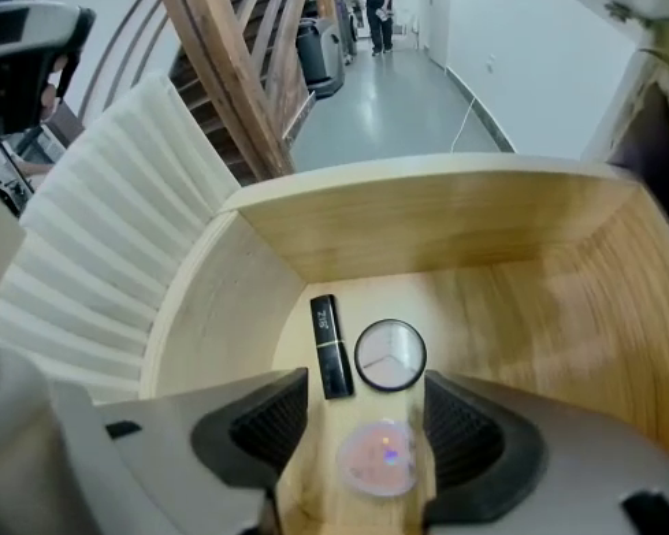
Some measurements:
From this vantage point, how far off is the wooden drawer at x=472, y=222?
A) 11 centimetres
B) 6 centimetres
A) 11 centimetres

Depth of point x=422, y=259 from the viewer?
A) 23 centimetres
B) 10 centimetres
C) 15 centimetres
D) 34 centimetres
C) 15 centimetres

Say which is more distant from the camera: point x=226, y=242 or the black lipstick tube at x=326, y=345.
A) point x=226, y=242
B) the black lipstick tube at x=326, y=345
B) the black lipstick tube at x=326, y=345

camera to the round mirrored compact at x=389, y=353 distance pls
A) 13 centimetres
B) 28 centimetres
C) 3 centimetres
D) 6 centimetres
A) 13 centimetres

